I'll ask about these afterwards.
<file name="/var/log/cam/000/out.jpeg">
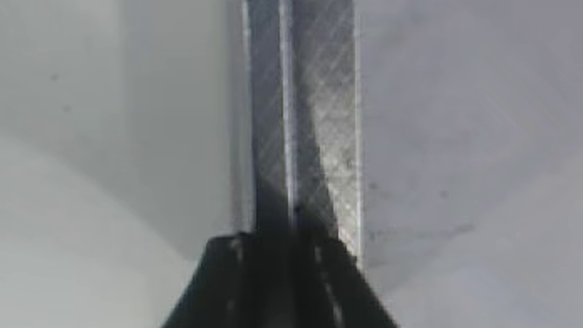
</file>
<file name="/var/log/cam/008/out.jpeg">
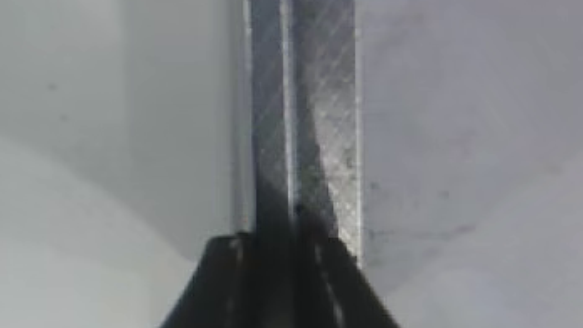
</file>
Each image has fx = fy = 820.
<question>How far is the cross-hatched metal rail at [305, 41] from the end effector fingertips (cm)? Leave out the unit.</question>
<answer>4.1</answer>
